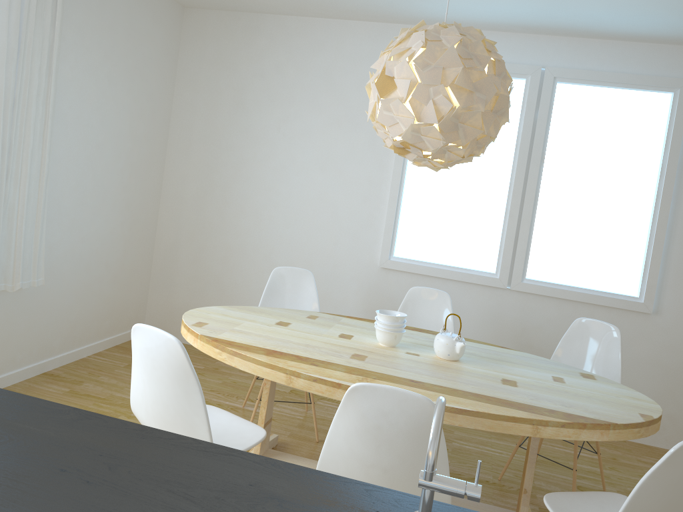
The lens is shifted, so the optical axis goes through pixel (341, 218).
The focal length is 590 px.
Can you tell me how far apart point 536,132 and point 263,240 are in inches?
86.2

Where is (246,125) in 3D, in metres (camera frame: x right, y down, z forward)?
(-0.75, -0.74, 4.67)

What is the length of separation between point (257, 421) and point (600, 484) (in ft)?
6.52

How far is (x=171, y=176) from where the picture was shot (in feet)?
15.8

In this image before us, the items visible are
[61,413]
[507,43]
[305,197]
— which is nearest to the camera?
[61,413]

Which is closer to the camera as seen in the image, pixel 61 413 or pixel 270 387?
pixel 61 413

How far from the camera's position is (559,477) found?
3.34 meters

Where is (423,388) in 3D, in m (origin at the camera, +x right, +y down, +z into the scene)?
(0.31, 0.65, 2.27)

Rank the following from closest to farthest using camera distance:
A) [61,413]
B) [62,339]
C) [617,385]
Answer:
1. [61,413]
2. [617,385]
3. [62,339]

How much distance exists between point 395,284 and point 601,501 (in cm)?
241

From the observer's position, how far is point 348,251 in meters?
4.49

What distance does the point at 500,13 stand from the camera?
12.5 ft

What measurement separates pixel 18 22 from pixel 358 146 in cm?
233

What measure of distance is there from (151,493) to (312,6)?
3.87 m

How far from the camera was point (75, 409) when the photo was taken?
3.75ft

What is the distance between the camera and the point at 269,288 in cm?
368

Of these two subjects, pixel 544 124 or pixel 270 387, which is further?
pixel 544 124

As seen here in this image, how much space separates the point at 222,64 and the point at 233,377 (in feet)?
7.94

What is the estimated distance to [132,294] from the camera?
466 cm

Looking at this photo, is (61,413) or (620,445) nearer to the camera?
(61,413)

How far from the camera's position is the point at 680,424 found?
3985 mm

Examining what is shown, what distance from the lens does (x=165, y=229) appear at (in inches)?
191

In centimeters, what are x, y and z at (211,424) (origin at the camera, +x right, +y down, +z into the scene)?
(-51, 81, 232)
